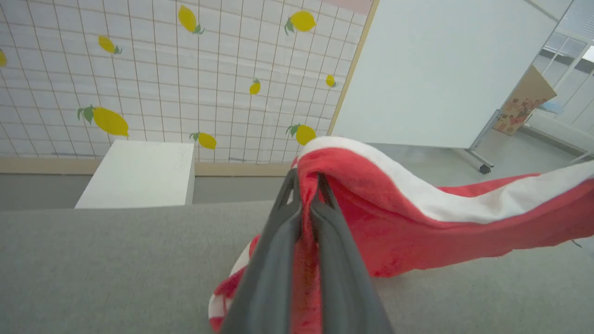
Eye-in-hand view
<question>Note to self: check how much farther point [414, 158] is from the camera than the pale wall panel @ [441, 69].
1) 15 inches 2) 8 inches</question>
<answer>1</answer>
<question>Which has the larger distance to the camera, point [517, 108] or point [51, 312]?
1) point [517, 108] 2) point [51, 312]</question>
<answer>1</answer>
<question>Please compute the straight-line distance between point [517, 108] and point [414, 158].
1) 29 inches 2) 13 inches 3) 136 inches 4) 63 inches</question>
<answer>4</answer>
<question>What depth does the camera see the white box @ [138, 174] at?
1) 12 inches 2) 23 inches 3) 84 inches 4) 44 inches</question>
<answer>2</answer>
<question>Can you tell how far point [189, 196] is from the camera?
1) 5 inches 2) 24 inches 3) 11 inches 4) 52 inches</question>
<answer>2</answer>
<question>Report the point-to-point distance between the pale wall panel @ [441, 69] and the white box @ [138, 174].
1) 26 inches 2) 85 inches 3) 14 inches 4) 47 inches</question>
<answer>4</answer>
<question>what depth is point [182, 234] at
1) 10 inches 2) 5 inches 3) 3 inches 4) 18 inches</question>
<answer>1</answer>
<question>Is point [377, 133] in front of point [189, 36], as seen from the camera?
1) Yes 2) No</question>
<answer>2</answer>
